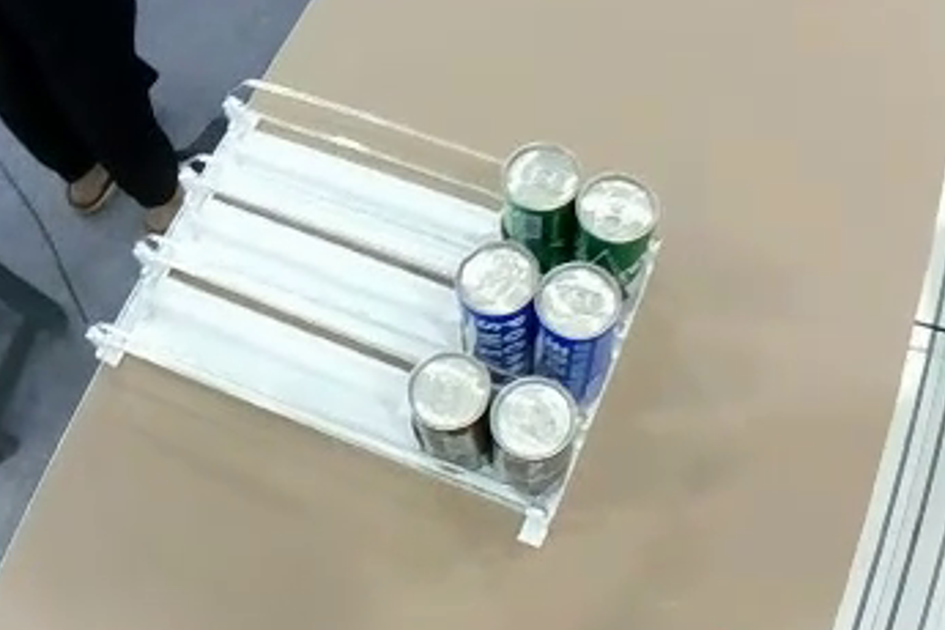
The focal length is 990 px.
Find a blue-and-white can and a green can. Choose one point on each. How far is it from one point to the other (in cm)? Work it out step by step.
Blue-and-white can: pixel (497, 278), depth ~ 60.7 cm
Green can: pixel (540, 179), depth ~ 63.0 cm
Offset across the image ~ 7.3 cm
Depth offset = 63.0 - 60.7 = 2.3 cm
Straight-line distance = sqrt(offset across the image**2 + depth offset**2) = sqrt(7.3**2 + 2.3**2) = 7.7 cm
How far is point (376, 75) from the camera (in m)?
0.836
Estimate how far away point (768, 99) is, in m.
0.807
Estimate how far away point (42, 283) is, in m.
1.838
